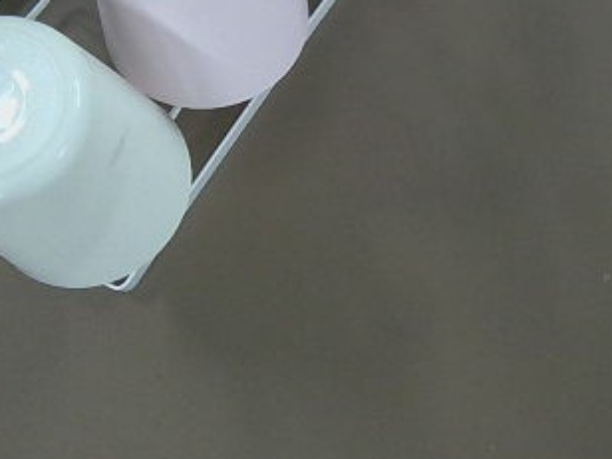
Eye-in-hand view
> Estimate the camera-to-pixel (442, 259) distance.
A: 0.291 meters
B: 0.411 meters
B
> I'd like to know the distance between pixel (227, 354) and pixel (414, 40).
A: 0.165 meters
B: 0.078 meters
A
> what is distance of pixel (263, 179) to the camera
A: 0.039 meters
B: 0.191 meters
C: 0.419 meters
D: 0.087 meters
C
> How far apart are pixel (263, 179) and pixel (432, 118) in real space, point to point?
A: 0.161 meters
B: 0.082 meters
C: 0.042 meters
B
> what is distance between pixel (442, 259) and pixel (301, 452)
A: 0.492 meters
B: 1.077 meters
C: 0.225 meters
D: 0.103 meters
D
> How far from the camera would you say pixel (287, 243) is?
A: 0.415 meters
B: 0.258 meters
A
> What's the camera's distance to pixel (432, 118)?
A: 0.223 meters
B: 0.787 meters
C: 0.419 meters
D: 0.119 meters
C
